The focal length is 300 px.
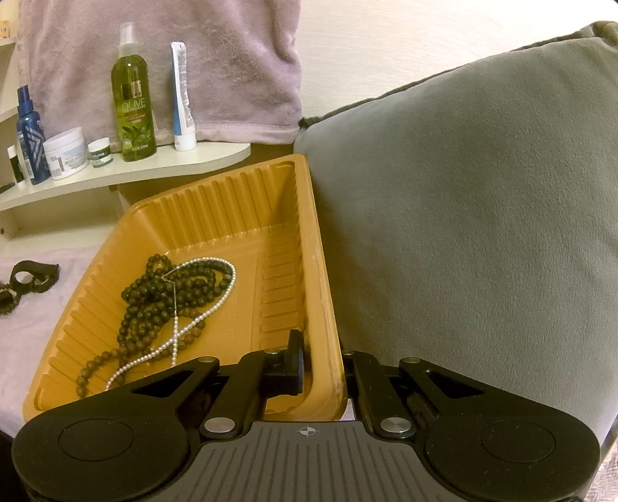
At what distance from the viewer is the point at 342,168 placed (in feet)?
0.72

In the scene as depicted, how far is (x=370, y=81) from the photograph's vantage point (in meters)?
0.37

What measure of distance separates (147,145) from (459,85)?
32.7 cm

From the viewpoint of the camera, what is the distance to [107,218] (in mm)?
383

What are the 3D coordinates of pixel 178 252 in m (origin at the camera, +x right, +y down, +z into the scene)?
(-0.145, 0.001, 0.311)

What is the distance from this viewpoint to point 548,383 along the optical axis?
99 millimetres

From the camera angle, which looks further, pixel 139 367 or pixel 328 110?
pixel 328 110

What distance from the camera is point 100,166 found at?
30.2 centimetres

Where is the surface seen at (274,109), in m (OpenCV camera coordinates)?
(-0.042, -0.174, 0.337)

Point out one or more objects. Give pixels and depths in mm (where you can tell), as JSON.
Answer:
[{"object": "orange ribbed tray", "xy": [228, 214], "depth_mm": 305}, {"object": "grey cushion", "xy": [468, 190], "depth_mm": 135}, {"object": "pearl strand", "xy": [202, 316]}, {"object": "green olive bottle", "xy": [134, 98], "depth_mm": 265}, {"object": "dark bead necklace", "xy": [156, 302]}]

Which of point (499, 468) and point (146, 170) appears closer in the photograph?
point (499, 468)

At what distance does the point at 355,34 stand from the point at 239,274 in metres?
0.34

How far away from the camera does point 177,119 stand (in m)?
0.30

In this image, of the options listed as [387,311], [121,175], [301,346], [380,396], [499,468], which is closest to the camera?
[499,468]

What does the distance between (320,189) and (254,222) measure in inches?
3.86

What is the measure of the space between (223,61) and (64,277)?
31.9 centimetres

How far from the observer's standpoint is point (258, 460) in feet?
0.14

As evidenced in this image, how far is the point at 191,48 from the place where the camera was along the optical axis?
273 mm
